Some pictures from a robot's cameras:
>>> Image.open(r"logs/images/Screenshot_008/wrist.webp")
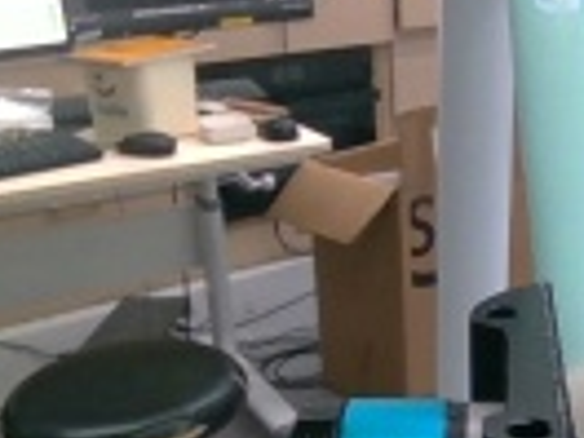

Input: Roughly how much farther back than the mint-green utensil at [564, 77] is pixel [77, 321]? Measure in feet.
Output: 8.4 feet
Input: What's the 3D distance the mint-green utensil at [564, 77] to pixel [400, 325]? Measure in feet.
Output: 6.1 feet
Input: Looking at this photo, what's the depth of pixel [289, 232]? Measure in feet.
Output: 10.1 feet
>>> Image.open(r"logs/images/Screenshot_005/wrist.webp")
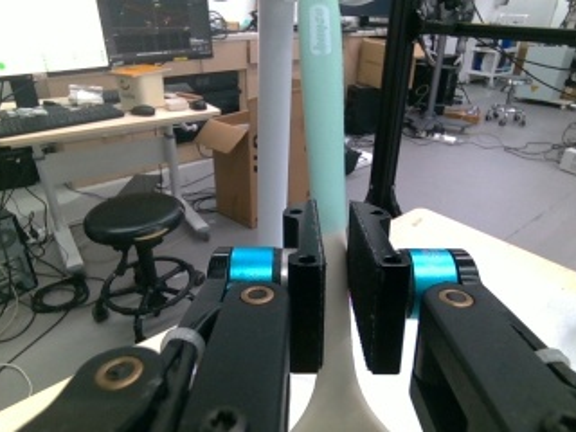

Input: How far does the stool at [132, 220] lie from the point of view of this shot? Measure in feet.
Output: 4.1 feet
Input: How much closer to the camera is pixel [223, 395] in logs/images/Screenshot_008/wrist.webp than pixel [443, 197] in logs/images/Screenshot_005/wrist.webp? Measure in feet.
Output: 4.1 feet
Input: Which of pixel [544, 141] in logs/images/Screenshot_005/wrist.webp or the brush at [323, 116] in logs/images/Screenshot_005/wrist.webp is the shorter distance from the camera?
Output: the brush at [323, 116] in logs/images/Screenshot_005/wrist.webp
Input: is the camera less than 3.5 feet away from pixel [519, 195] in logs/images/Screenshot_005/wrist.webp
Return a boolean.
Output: false
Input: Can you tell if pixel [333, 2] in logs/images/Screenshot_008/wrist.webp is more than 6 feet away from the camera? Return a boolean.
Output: true
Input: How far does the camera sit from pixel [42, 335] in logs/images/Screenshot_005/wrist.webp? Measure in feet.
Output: 4.5 feet
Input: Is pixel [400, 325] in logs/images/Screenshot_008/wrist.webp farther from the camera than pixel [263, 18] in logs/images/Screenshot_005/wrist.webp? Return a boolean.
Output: true
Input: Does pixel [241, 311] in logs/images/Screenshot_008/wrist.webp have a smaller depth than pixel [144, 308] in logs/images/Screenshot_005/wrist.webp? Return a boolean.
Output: false
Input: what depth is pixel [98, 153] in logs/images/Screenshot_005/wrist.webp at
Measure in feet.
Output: 6.2 feet
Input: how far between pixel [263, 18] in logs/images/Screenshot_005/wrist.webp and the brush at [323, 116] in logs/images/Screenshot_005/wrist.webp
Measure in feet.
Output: 0.3 feet
